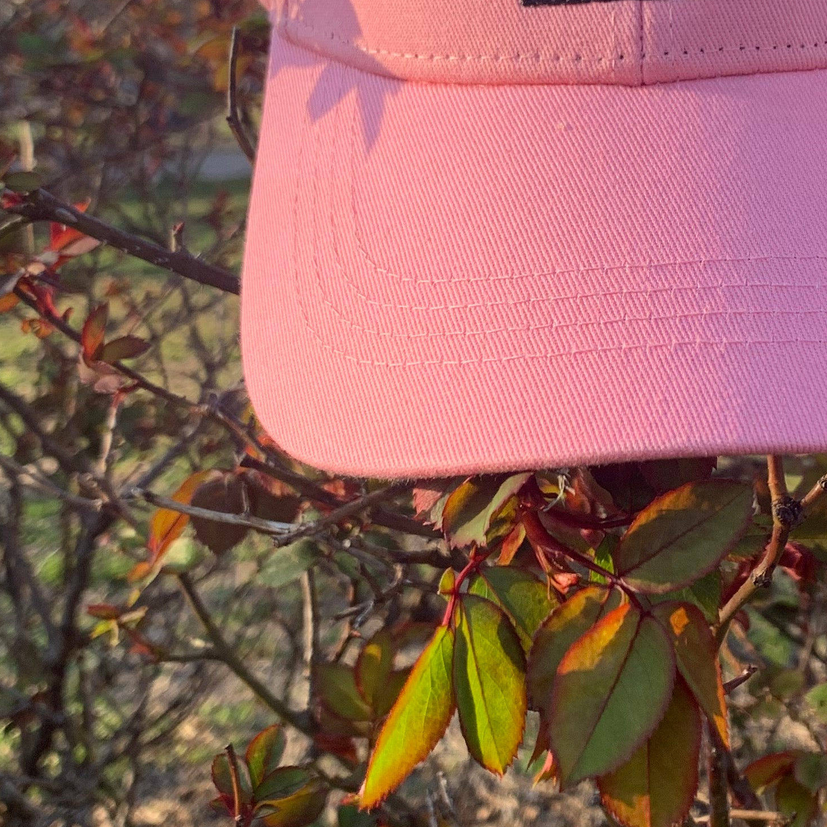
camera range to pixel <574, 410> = 0.336 meters
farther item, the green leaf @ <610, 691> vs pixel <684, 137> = pixel <684, 137>
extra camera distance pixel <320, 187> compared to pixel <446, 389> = 0.052 meters
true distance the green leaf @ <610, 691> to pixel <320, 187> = 0.147 meters
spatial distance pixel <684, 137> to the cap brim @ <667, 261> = 0.034 meters
